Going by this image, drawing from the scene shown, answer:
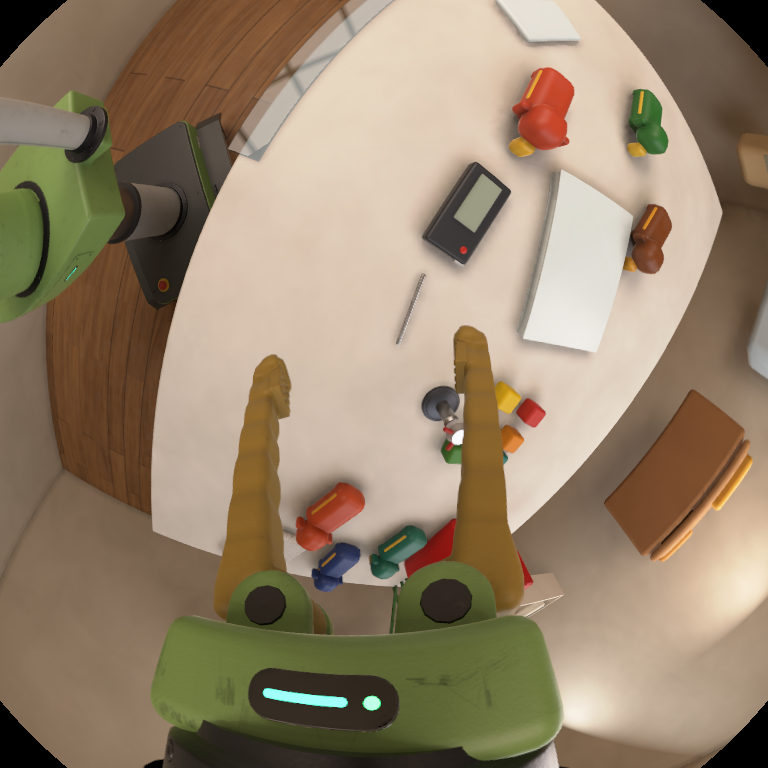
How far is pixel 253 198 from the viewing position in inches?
14.19

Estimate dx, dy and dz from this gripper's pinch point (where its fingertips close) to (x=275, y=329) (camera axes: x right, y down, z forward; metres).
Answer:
(-0.171, -0.075, 0.296)

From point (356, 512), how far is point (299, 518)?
14.1 cm

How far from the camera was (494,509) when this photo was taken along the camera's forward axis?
0.204 ft

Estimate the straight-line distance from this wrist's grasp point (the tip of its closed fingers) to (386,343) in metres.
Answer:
0.347

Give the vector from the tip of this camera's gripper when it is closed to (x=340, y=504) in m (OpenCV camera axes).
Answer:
(-0.086, 0.277, 0.440)

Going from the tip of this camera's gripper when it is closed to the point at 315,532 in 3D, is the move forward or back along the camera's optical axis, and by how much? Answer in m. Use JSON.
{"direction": "forward", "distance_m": 0.449}

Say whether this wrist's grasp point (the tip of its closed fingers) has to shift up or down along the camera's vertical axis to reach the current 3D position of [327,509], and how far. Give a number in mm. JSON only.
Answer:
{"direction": "down", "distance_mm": 295}

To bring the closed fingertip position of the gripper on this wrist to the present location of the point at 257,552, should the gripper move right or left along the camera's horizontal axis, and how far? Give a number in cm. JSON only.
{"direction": "left", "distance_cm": 2.1}

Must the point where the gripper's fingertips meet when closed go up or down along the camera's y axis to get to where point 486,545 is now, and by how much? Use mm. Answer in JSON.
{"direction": "down", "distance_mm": 49}

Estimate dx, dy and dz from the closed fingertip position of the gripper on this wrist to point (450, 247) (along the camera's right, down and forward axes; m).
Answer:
(0.111, -0.196, 0.250)

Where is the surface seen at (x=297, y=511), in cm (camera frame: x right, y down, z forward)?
(-21.9, 32.3, 69.2)

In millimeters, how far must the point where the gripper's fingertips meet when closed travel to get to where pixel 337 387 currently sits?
376

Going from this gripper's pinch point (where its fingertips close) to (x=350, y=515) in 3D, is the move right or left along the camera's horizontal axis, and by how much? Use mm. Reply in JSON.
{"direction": "left", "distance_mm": 67}

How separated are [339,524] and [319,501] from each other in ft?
0.235

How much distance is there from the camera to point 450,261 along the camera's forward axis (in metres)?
0.461

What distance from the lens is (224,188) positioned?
1.121ft

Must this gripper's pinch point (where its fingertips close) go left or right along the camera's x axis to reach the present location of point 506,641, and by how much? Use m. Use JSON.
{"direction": "right", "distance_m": 0.024}

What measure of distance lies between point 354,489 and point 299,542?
190 mm

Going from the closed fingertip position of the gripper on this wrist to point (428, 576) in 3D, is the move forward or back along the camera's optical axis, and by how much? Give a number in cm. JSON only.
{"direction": "back", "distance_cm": 12.4}
